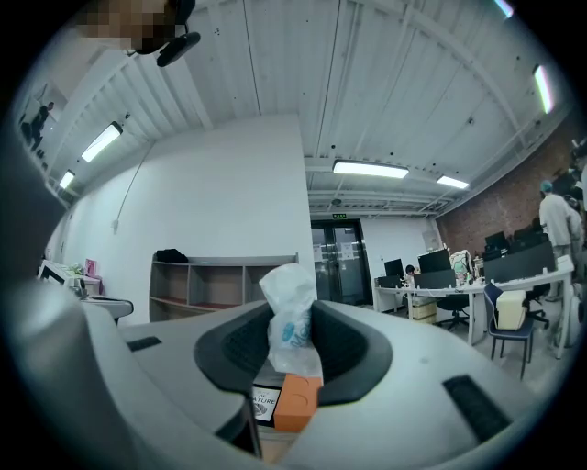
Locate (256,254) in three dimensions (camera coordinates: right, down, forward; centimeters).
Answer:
(-23.0, 14.2, 77.3)

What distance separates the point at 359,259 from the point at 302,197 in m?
3.245

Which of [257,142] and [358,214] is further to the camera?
[358,214]

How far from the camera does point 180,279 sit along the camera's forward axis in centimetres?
69.9

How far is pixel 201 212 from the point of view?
851 millimetres

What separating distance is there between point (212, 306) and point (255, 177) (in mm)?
866

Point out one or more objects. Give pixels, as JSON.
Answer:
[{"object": "crumpled white bag", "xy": [287, 274]}]

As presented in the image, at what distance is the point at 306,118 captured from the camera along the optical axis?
1392mm

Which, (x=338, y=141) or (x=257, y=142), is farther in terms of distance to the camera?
(x=338, y=141)

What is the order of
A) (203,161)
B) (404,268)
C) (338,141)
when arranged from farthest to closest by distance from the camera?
(404,268) → (338,141) → (203,161)

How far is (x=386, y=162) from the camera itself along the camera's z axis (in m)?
2.019

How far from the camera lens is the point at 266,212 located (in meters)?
0.863

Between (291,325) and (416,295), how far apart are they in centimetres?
296.3

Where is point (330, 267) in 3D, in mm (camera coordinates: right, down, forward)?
(885, 962, 3432)

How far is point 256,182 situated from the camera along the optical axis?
36.98 inches

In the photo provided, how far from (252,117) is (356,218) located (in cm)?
344.7

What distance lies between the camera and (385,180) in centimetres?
245.3

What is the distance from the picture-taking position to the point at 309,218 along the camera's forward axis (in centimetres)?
85.9
